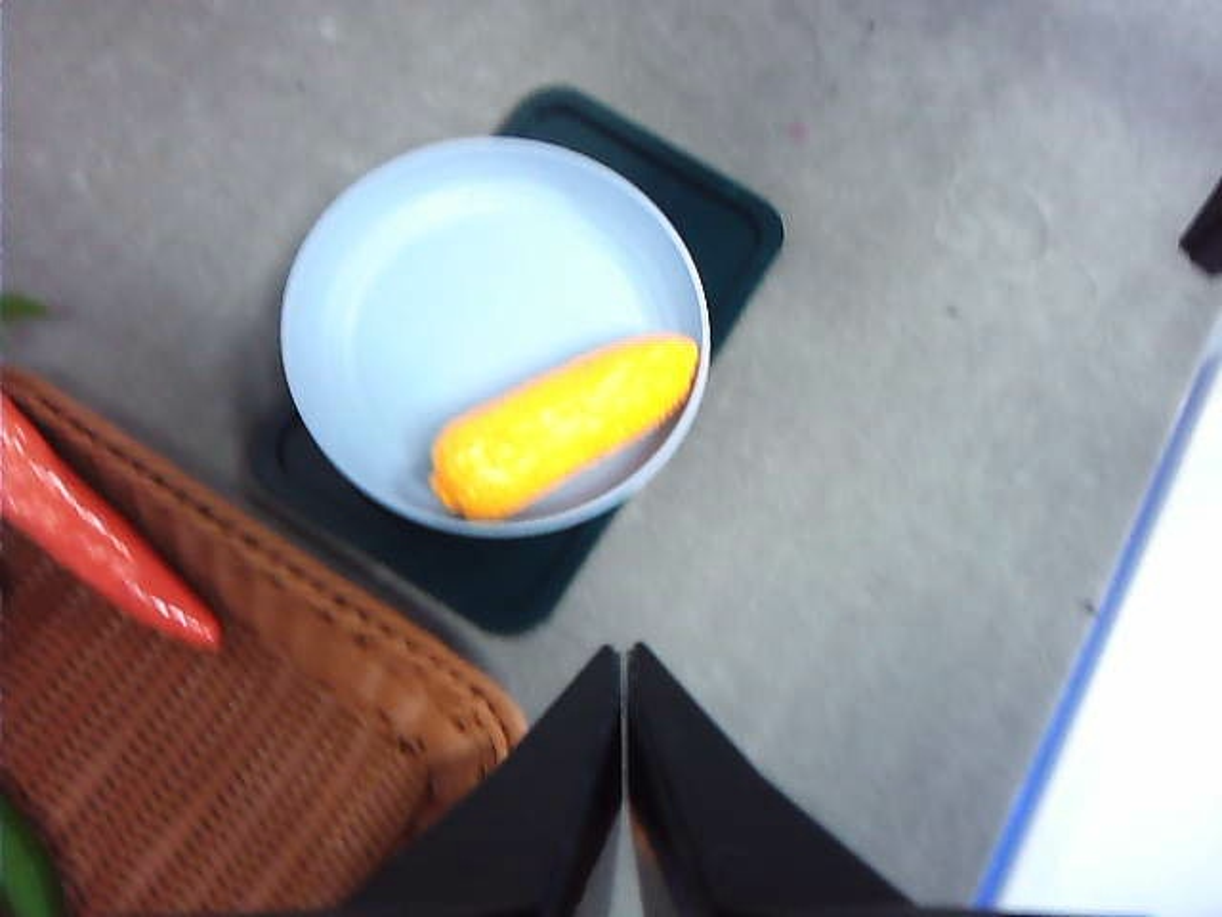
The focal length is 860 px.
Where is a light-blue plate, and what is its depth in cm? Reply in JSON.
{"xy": [440, 266], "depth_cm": 45.9}
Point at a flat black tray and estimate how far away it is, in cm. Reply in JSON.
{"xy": [736, 213], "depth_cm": 47.9}
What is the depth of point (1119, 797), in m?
0.399
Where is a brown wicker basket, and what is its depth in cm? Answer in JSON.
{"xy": [247, 747], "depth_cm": 37.2}
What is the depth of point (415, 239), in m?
0.463
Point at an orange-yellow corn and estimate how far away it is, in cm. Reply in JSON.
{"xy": [564, 423], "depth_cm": 39.5}
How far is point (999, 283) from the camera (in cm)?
48.0
